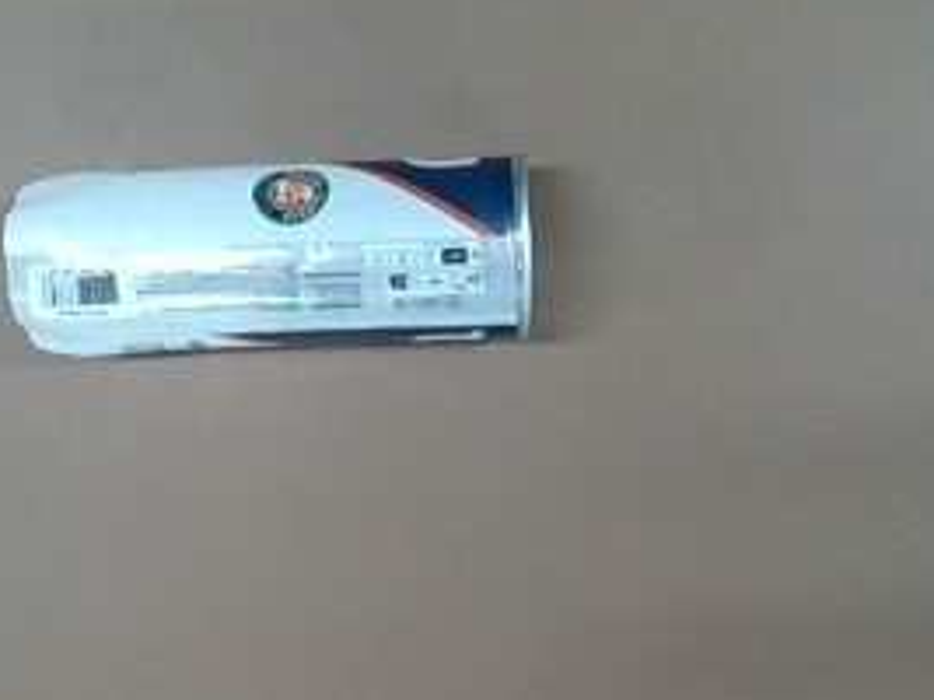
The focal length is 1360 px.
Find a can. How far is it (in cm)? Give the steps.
Pixel: (295, 250)
Opposite edges: (9, 266), (530, 246)
Size in the image = sqrt((530 - 9)^2 + (266 - 246)^2) = 521 px
Actual size ≈ 20.6 cm
Depth = focal length * actual size / size in the image = 1360 * 20.6 / 521 = 53.8 cm
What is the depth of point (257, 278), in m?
0.534
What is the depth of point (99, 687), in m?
0.638
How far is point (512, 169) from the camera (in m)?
0.534
